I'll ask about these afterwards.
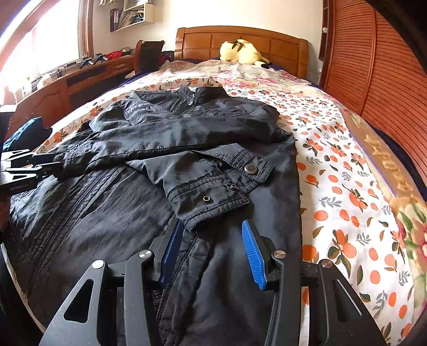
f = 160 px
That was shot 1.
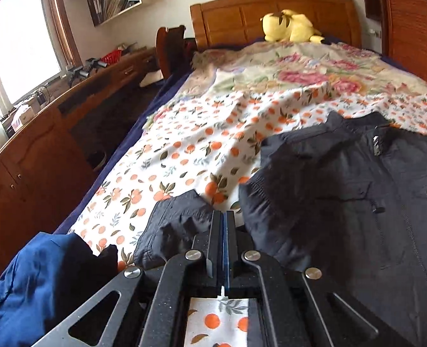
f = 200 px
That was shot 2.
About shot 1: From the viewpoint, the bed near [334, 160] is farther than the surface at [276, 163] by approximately 0.057 m.
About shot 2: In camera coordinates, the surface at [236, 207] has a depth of 0.302 m.
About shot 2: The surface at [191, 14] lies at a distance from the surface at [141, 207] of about 1.635 m.
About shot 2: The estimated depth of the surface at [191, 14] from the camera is 1.225 m.
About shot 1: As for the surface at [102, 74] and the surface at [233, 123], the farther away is the surface at [102, 74].
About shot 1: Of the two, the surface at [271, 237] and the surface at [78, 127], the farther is the surface at [78, 127].
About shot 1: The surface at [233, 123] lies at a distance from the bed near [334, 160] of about 0.220 m.
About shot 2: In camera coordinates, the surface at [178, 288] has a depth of 0.058 m.
